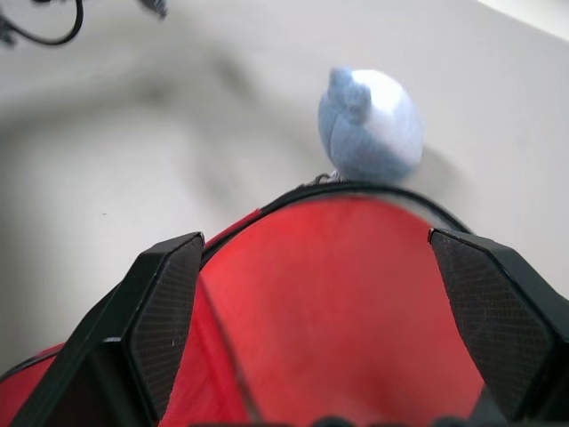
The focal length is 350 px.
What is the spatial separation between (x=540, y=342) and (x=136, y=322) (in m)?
0.071

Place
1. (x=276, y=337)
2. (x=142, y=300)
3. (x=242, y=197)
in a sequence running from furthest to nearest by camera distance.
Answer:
(x=242, y=197) > (x=276, y=337) > (x=142, y=300)

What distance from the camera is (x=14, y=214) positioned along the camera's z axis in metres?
0.273

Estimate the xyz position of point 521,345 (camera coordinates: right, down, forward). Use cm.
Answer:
(4.6, 2.5, 6.6)

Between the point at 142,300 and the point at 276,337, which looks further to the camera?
the point at 276,337

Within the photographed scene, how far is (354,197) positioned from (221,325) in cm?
11.6

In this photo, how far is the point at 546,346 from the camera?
60 mm

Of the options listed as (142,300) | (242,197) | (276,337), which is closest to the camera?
(142,300)

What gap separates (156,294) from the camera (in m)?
0.069

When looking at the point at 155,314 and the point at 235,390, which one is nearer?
the point at 155,314

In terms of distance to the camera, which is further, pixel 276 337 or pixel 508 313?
pixel 276 337

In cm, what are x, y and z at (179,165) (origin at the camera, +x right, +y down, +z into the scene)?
(-8.6, -4.1, 29.9)

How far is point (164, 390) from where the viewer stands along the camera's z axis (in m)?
0.072

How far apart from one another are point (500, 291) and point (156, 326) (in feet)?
0.231

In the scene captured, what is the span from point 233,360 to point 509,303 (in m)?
0.144

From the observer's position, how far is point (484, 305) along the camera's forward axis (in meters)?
0.078

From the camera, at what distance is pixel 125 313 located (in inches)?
2.47

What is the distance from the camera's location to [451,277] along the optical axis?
0.094 meters

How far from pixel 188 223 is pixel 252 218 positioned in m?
0.060

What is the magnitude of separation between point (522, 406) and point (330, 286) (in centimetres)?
11.8

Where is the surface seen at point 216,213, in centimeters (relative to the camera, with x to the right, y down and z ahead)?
(-4.9, 0.0, 26.9)

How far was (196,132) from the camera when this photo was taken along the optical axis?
12.67 inches

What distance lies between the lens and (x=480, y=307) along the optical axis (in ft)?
0.262
